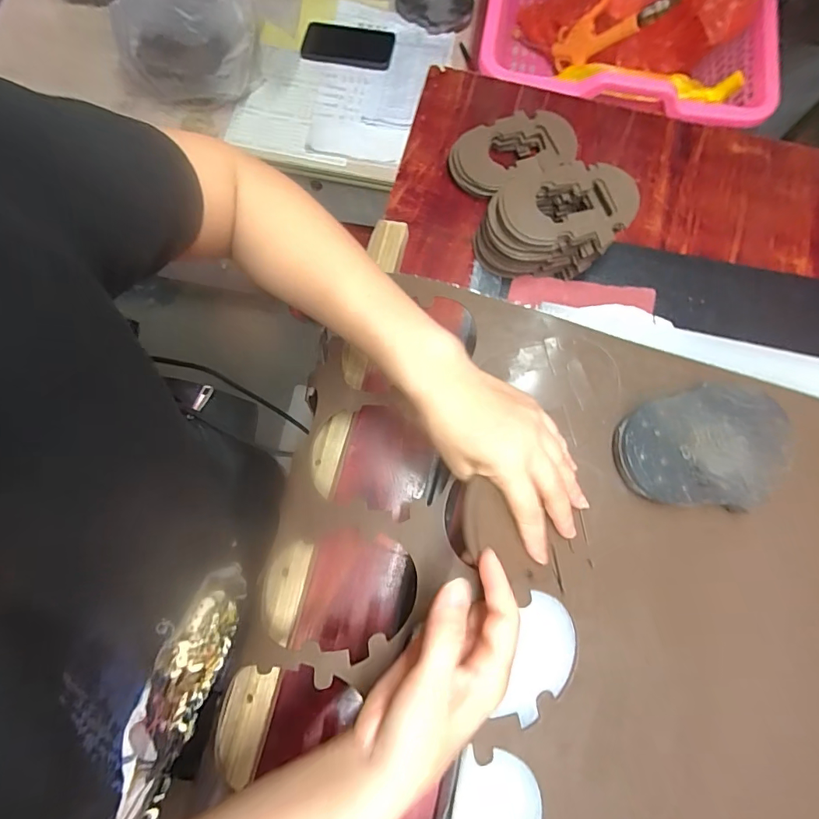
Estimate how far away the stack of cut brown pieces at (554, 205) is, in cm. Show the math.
Edge pixels: (454, 182), (636, 182)
Real span ≈ 18.2 cm
Apparent span = 636 - 454 = 182 px
Focal length ≈ 450 px
Distance from the camera = focal length · real span / apparent span = 450 · 18.2 / 182 = 45.0 cm
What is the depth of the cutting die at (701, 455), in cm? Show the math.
Edge pixels: (612, 447), (788, 447)
Real span ≈ 13.8 cm
Apparent span = 788 - 612 = 176 px
Distance from the camera = focal length · real span / apparent span = 450 · 13.8 / 176 = 35.3 cm
